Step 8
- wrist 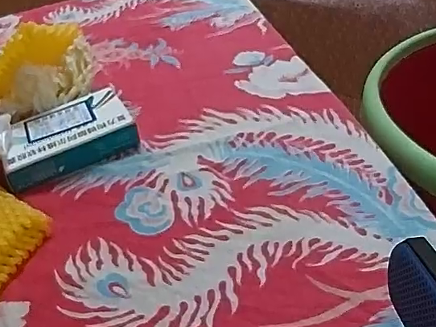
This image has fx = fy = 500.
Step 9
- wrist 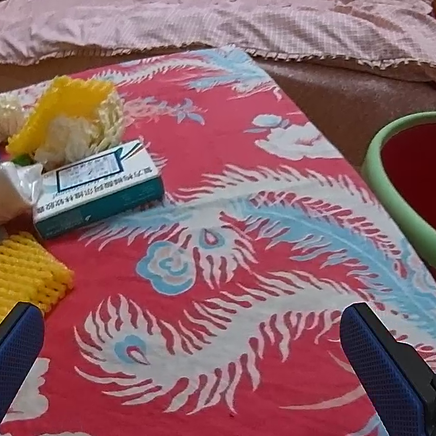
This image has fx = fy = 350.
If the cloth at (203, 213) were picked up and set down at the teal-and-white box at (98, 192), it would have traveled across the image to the left.
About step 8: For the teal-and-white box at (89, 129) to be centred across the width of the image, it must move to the right.
